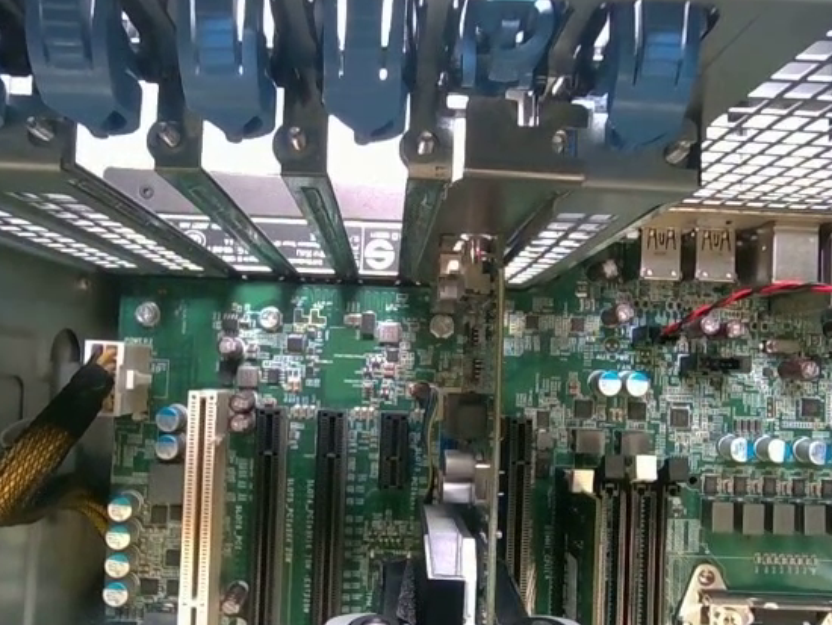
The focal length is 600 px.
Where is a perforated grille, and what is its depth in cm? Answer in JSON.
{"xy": [778, 126], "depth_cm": 11.7}
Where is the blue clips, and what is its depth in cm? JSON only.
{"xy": [226, 58], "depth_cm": 8.0}
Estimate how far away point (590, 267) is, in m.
0.202
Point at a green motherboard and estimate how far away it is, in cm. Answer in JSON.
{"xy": [354, 348], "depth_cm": 20.4}
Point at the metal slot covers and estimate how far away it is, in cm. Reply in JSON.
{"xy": [318, 212], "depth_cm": 12.0}
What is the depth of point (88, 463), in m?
0.189
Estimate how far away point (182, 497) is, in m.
0.197
